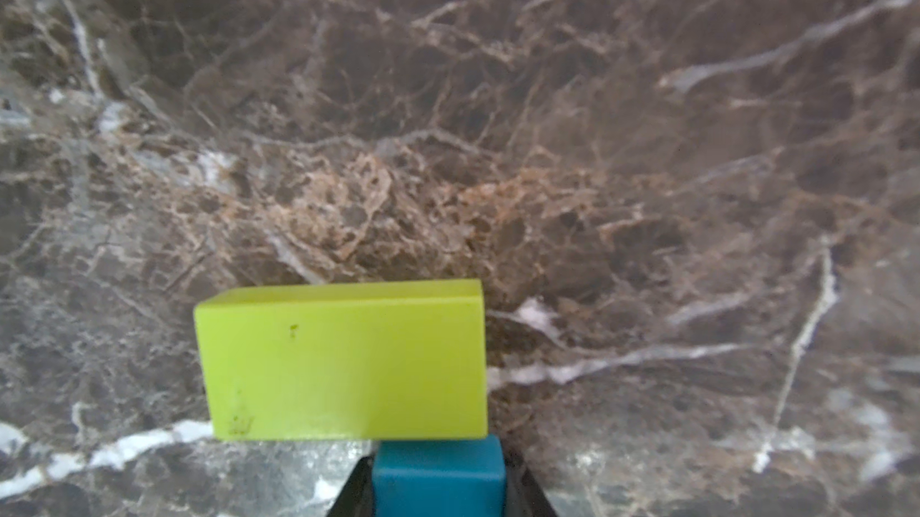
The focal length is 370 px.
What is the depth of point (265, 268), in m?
0.091
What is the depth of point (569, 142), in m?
0.081
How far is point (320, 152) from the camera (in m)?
0.085
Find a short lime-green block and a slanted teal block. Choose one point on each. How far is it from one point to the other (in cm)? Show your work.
Short lime-green block: at (339, 360), depth: about 7.7 cm
Slanted teal block: at (439, 480), depth: about 7.7 cm
Offset in the image plane: about 3.1 cm
Depth offset = 7.7 - 7.7 = 0.0 cm
Total distance = sqrt(offset in the image plane^2 + depth offset^2) = sqrt(3.1^2 + 0.0^2) = 3.1 cm
